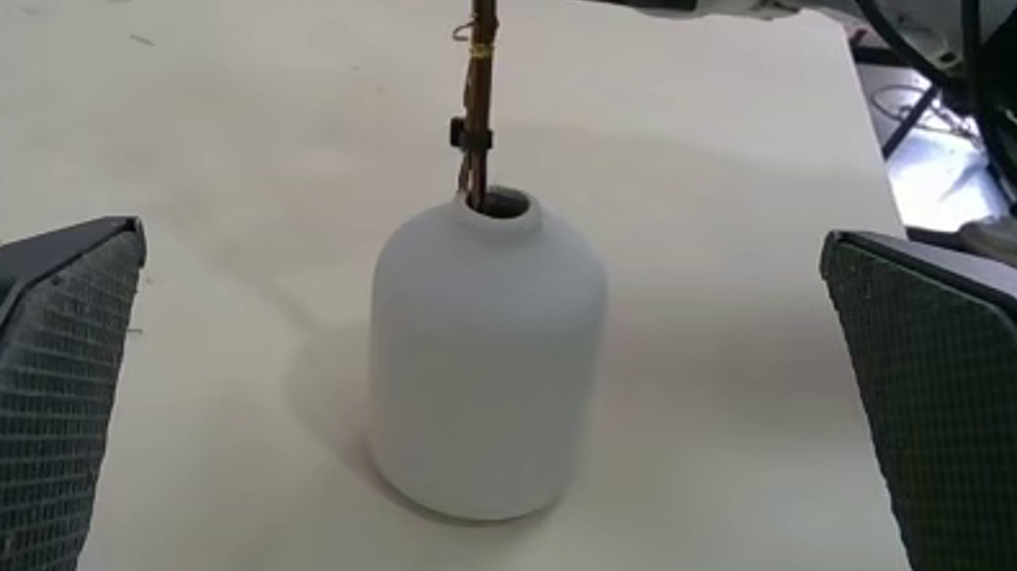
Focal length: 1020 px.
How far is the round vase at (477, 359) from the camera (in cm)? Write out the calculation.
Real size ≈ 6.8 cm
Edge pixels: (368, 354), (597, 366)
Apparent size = √((597 - 368)² + (366 - 354)²) = 229 px
Distance from the camera = focal length · real size / apparent size = 1020 · 6.8 / 229 = 30.3 cm
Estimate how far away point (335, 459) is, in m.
0.346
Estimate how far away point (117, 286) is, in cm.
9.8
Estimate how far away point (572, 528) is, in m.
0.324
